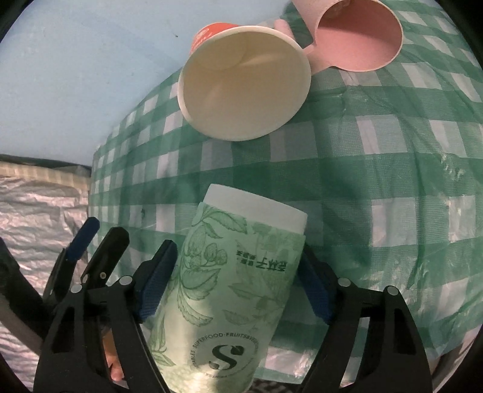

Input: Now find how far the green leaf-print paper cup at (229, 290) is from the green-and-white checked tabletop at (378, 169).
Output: 10.9 cm.
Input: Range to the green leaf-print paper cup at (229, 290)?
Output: 7.2 cm.
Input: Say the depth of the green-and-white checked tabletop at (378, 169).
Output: 9.0 cm.
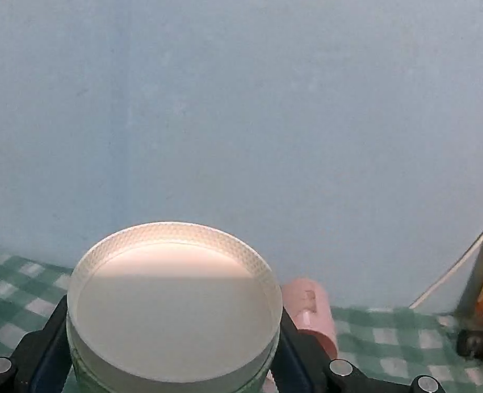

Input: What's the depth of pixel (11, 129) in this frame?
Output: 34.7 cm.
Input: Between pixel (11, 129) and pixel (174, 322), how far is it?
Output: 41.0 cm.
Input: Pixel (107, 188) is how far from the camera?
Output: 36.9 cm.
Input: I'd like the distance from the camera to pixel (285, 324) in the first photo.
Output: 10.8 cm.
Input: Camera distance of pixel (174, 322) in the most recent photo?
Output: 8.2 cm.
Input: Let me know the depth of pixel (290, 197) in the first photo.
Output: 12.2 cm.
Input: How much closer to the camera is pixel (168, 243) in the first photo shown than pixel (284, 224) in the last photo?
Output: 27.7 cm.
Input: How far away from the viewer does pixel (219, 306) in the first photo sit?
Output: 7.0 cm.
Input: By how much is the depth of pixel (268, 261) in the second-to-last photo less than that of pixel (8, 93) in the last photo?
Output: 25.6 cm.
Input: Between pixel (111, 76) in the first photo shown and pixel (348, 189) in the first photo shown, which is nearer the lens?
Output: Pixel (348, 189) in the first photo shown.
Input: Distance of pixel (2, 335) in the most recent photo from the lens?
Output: 24.3 cm.
